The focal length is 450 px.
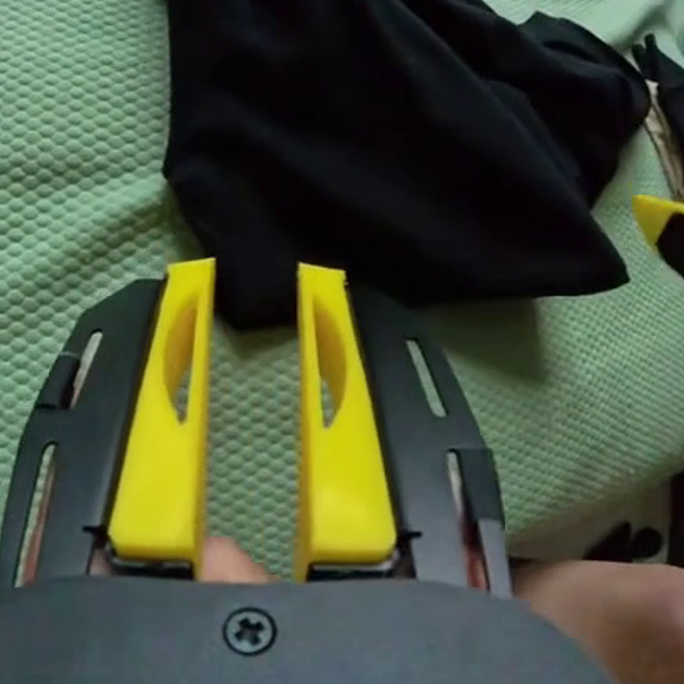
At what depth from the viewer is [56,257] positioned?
16.2 centimetres

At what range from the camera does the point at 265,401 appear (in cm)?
19.9

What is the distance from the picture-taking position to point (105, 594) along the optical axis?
0.159ft

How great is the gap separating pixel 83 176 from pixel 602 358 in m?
0.336

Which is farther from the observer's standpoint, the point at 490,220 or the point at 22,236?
the point at 490,220

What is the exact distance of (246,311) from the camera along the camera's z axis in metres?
0.197

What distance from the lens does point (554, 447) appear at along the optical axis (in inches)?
10.54

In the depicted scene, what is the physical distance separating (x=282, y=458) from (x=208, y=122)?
0.539 ft

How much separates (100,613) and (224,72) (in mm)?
225

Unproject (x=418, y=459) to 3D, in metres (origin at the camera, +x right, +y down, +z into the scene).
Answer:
(0.015, 0.022, 0.082)

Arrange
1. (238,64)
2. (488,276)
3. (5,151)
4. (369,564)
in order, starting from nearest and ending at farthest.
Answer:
(369,564), (5,151), (238,64), (488,276)

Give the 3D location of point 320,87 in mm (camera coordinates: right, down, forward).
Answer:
(-7, -128, 202)

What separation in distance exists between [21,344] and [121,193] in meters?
0.081

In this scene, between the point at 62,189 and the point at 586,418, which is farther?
the point at 586,418

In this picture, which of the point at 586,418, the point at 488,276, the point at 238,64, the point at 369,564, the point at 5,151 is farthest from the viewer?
the point at 586,418

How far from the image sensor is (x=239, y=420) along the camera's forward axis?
19.4 centimetres

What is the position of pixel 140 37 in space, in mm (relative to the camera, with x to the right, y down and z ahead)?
(-99, -158, 178)

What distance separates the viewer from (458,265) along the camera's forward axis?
23.2cm

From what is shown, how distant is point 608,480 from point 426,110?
0.289 m

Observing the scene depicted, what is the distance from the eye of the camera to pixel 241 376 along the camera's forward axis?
19.5 centimetres

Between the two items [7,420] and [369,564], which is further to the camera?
[7,420]

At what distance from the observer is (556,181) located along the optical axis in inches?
9.02

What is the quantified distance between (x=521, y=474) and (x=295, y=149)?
8.79 inches
